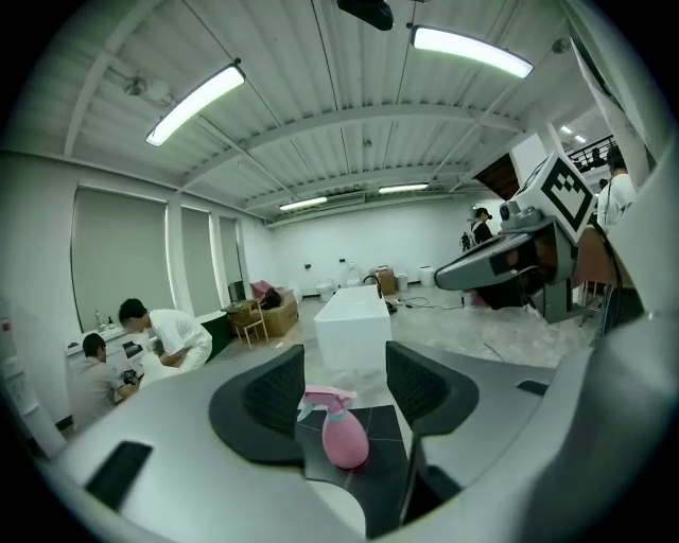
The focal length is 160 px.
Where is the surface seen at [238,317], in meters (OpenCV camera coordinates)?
(-1.744, 0.819, 2.374)

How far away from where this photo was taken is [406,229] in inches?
172.30

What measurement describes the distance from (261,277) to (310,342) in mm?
2711

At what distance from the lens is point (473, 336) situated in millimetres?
1542

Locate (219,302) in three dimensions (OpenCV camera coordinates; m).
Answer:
(-2.459, 0.674, 2.729)

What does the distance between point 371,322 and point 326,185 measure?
9.437 feet

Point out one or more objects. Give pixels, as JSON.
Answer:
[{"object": "spray bottle", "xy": [345, 437]}]

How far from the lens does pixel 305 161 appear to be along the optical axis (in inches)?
93.10

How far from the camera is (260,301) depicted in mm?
2625

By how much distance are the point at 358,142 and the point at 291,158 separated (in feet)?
3.543

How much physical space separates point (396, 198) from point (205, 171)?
425.4 centimetres

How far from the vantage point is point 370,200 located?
4182 mm

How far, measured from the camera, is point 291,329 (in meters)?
2.674

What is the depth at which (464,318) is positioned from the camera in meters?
2.009

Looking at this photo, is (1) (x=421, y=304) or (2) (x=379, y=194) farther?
(2) (x=379, y=194)

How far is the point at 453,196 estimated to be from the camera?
12.674ft

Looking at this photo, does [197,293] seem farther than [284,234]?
No
